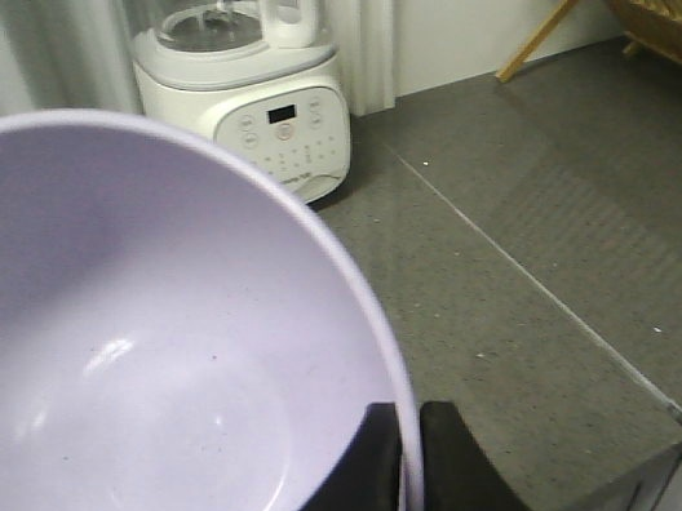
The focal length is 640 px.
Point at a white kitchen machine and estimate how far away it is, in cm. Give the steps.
Position in the image: (242, 71)
Opposite edges: (142, 100), (345, 100)
Size in pixels = 345 − 142 = 203 px
Real size ≈ 21.1 cm
Depth = focal length × real size / size in pixels = 640 × 21.1 / 203 = 66.5 cm
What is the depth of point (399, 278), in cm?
66.5
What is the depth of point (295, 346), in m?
0.164
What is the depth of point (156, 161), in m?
0.137
